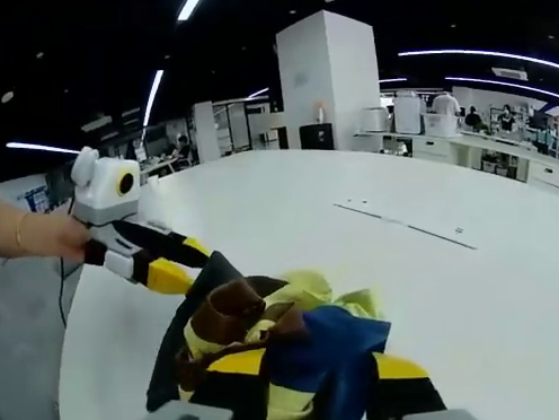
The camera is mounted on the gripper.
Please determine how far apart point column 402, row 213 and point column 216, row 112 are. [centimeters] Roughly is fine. 660
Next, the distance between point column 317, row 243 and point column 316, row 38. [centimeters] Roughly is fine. 303
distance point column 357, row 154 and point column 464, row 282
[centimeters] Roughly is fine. 96
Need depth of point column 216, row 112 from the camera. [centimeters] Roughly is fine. 607
